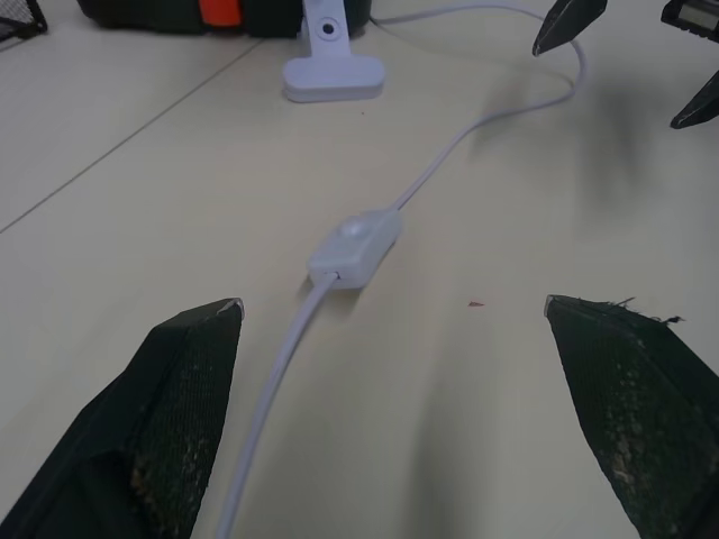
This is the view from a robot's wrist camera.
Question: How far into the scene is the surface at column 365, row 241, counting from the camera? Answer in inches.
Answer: 7.2 in

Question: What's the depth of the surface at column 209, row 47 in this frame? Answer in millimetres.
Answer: 357 mm

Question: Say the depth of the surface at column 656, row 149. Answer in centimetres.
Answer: 28.5 cm

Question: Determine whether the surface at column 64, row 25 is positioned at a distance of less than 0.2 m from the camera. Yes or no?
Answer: no

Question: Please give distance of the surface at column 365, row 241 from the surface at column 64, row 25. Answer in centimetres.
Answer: 36.9 cm

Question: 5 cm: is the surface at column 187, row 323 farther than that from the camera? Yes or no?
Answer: yes

